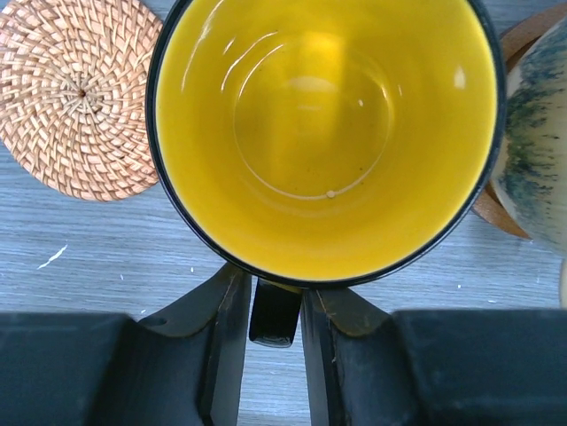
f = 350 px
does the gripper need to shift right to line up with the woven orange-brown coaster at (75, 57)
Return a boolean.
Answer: False
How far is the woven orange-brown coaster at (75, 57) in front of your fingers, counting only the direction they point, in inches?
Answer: About 3.3 inches.
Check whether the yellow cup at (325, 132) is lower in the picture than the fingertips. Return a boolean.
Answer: False.
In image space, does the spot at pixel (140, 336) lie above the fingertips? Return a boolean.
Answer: False.
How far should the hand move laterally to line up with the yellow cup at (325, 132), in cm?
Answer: 2.0 centimetres to the right.
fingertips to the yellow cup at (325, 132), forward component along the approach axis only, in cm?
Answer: About 2.5 centimetres.
